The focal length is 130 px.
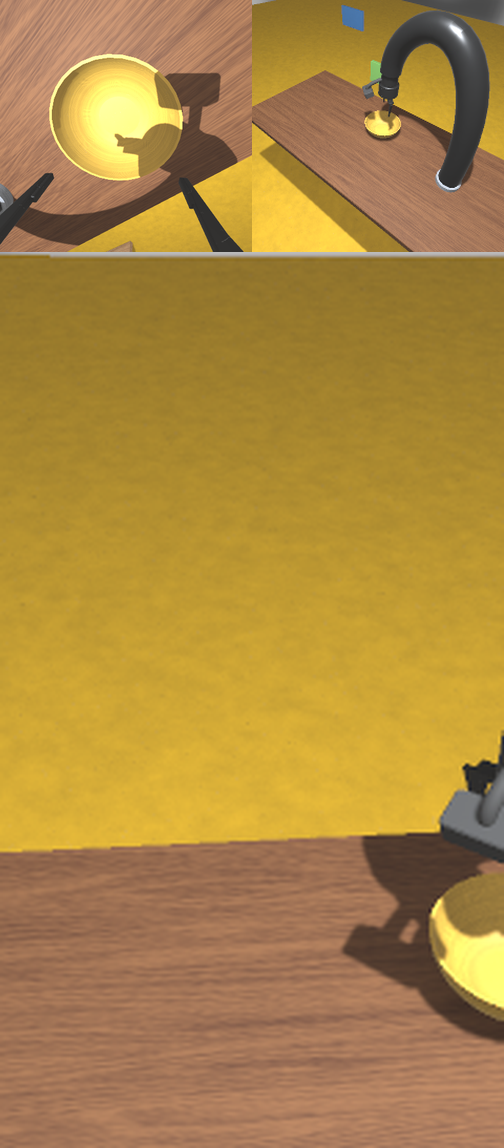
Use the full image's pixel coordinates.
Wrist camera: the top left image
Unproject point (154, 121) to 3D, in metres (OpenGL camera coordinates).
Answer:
(0.040, 0.006, -0.183)

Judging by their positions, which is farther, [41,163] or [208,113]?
[41,163]

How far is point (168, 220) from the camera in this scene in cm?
123.2

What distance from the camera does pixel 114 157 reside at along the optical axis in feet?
0.66

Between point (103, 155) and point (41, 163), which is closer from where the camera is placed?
point (103, 155)

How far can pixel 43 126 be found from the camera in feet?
0.70

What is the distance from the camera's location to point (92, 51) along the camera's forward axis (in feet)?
0.55

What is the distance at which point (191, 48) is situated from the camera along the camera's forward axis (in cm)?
15.7

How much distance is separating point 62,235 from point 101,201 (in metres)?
0.17

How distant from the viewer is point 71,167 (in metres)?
0.24

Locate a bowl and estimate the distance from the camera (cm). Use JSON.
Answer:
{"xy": [115, 117], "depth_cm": 19.3}

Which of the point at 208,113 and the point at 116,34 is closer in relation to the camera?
the point at 116,34

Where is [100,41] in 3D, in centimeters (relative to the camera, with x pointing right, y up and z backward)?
(-3.2, 10.8, -16.2)

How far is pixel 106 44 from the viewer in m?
0.16

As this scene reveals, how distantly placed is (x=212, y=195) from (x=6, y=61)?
1447mm

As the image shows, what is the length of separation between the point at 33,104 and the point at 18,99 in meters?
0.02

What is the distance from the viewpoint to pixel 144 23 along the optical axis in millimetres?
152

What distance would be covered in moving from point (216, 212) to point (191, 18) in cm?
154.8
